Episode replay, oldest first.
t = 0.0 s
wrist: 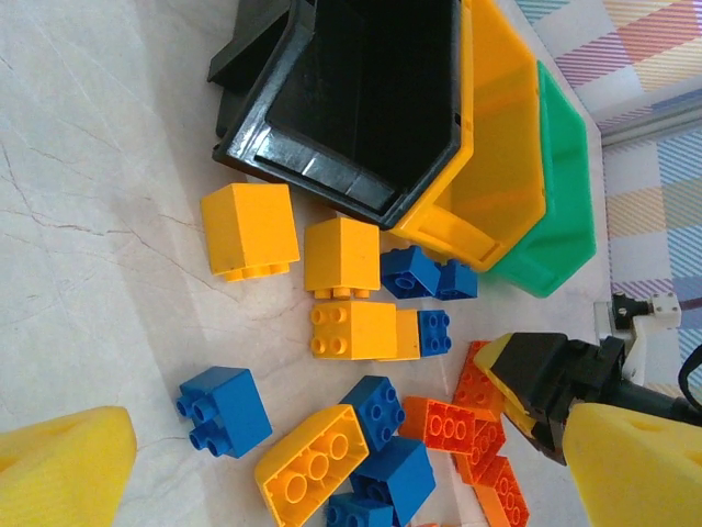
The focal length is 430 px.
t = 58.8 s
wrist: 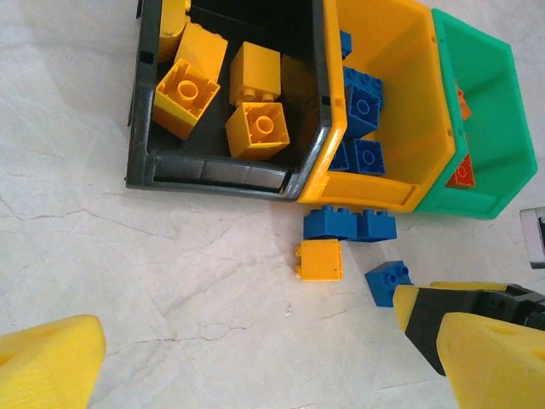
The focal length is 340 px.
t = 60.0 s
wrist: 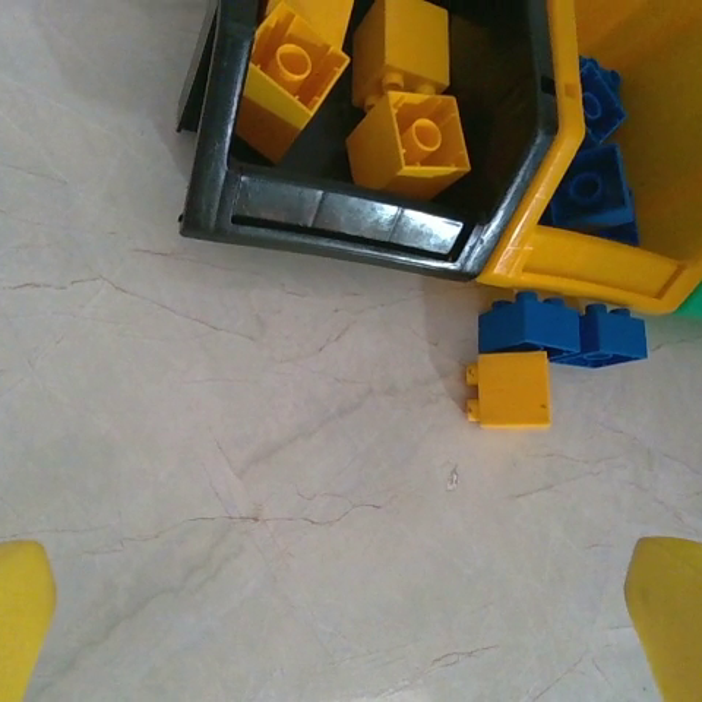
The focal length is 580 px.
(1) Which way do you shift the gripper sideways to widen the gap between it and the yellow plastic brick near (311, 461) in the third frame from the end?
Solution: right
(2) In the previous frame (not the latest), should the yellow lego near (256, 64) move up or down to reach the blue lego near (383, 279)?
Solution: down
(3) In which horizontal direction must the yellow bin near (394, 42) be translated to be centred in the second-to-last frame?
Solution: left
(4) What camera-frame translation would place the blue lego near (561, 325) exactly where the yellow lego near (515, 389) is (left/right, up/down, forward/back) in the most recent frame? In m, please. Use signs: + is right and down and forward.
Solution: [-0.023, 0.028, -0.007]
